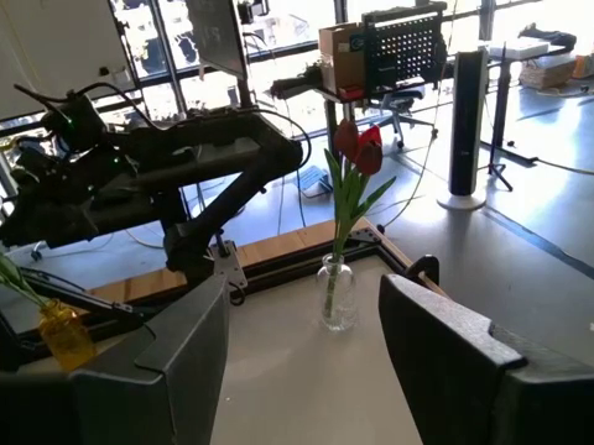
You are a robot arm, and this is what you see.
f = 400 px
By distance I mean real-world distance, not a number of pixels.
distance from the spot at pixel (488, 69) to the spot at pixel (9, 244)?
About 2.509 metres.
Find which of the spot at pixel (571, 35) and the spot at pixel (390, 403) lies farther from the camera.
The spot at pixel (571, 35), by depth.
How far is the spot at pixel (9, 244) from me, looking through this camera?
Around 0.545 metres.
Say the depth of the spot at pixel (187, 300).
Its depth is about 0.083 metres.
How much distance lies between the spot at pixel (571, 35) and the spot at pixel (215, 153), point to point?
Best guess: 3.714 metres.
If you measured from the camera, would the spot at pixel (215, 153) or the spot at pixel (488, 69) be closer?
The nearer one is the spot at pixel (215, 153).
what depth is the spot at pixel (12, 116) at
Its depth is about 2.737 metres.
